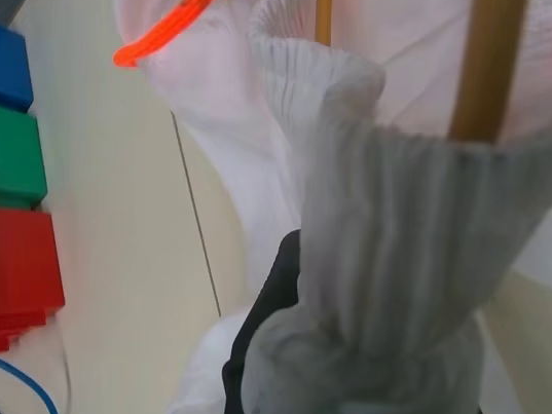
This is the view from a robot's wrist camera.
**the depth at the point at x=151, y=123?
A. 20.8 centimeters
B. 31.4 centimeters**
B. 31.4 centimeters

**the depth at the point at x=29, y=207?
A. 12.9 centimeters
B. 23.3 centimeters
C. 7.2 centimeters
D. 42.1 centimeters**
D. 42.1 centimeters

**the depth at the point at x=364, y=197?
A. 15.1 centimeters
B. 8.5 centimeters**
B. 8.5 centimeters

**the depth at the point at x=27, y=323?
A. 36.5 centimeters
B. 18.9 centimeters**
A. 36.5 centimeters

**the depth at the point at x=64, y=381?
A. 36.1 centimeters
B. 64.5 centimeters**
A. 36.1 centimeters

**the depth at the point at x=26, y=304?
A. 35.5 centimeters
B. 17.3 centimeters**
A. 35.5 centimeters

